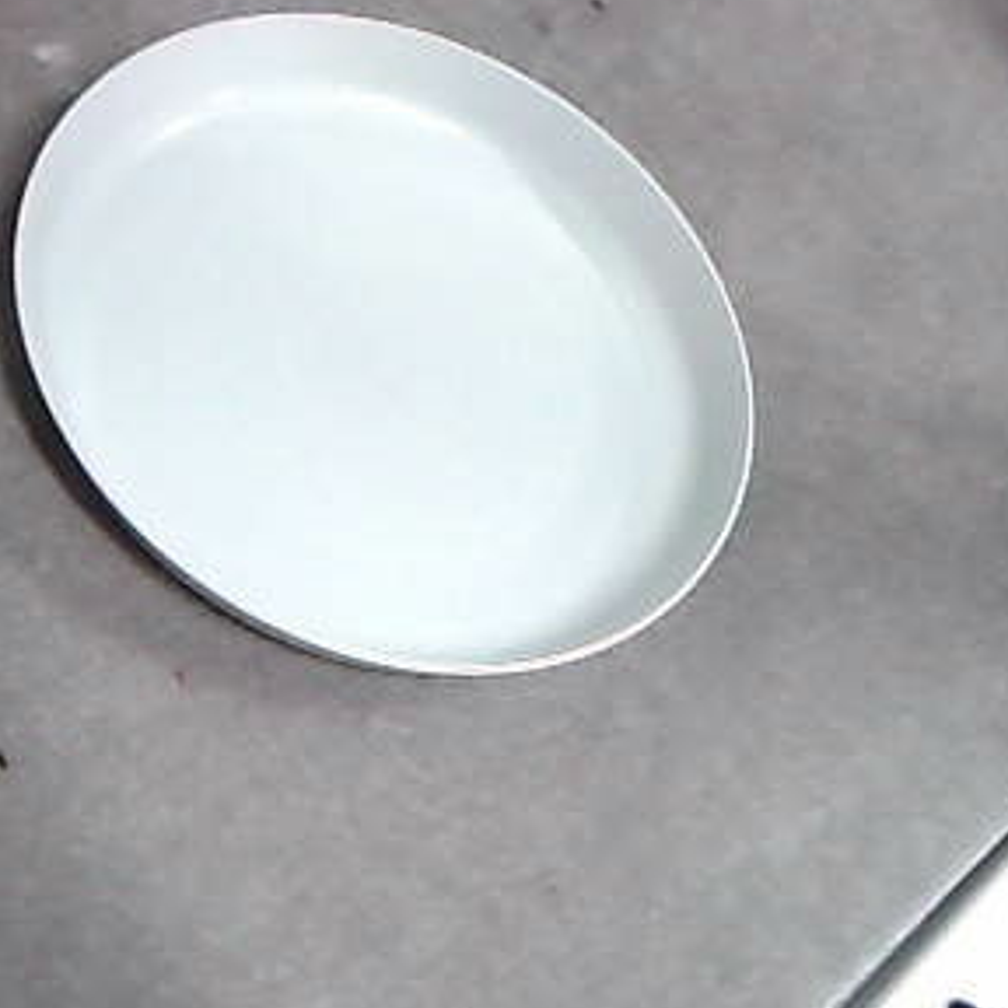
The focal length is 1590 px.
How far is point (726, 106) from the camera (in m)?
0.482
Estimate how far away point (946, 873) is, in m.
0.395
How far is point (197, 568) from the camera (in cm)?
34.8
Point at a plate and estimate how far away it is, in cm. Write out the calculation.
Location: (383, 337)
Opposite edges: (108, 71), (657, 621)
Apparent span = sqrt((657 - 108)^2 + (621 - 71)^2) = 777 px
Real span: about 18.8 cm
Distance from the camera = focal length * real span / apparent span = 1590 * 18.8 / 777 = 38.5 cm
